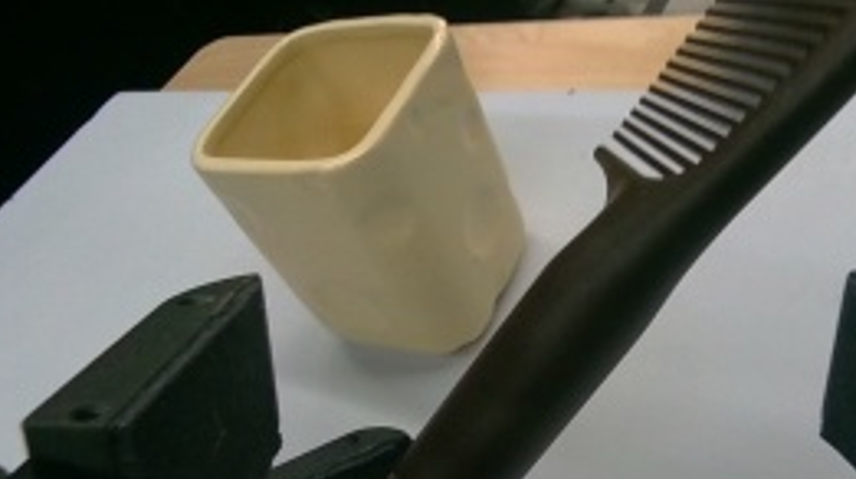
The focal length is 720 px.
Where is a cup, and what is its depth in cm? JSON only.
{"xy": [346, 155], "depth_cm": 22.0}
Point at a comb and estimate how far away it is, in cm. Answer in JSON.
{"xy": [749, 123], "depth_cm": 9.9}
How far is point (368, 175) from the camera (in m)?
0.23
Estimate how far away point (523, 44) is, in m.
0.47
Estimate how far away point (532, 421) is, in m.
0.11
